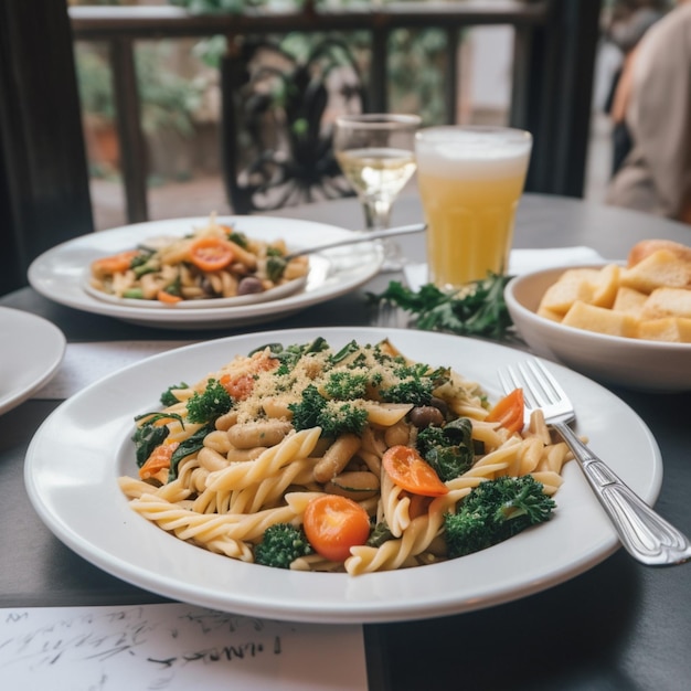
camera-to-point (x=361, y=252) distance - 907 millimetres
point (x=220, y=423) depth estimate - 587 millimetres
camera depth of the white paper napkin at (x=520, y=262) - 924 millimetres
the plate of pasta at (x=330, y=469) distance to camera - 554 millimetres
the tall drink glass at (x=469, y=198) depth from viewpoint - 875 millimetres
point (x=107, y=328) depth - 815 millimetres
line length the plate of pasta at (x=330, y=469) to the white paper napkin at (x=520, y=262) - 411 millimetres
